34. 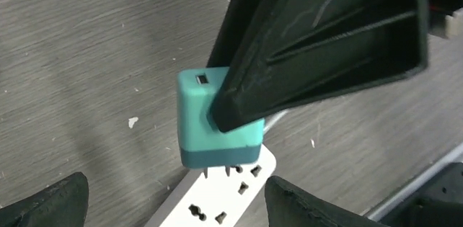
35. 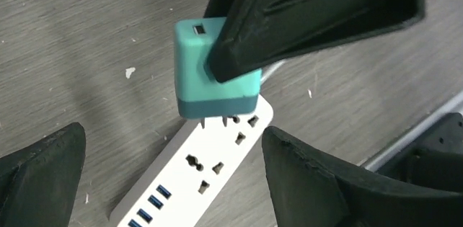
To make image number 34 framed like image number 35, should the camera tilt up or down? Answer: Down
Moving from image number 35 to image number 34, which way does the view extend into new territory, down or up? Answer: Up
